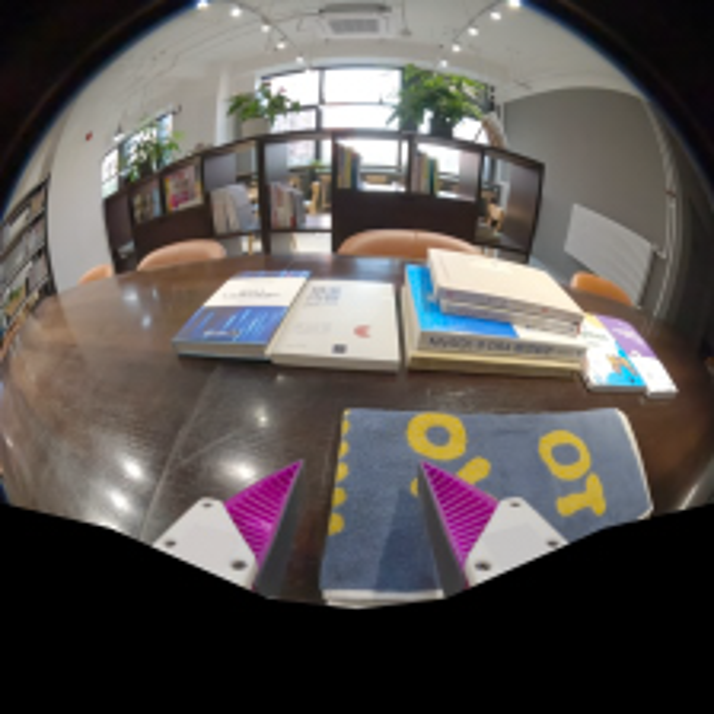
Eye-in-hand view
Prompt: How far off is the spot at (141, 495) from whoever took this picture? Measure in mm. Reply in plain English.
Response: 173 mm from the camera.

Prompt: distance camera the spot at (384, 498)
Measure in mm. Reply in plain English.
Response: 180 mm or so.

Prompt: Estimate the real-world distance between the spot at (422, 435) and the spot at (129, 400). Measure in mm. Reply in plain English.
Response: Close to 351 mm.

Prompt: How far is the spot at (492, 336) from where the picture was taken? Measure in mm. Reply in plain English.
Response: It's roughly 295 mm from the lens.

Prompt: Is the spot at (422, 435) farther from the camera than the spot at (129, 400), or is it the other way around? Reply in plain English.
Response: That would be the spot at (129, 400).

Prompt: Is the spot at (310, 431) less than 320 mm out from the lens? Return a boolean.
Response: True

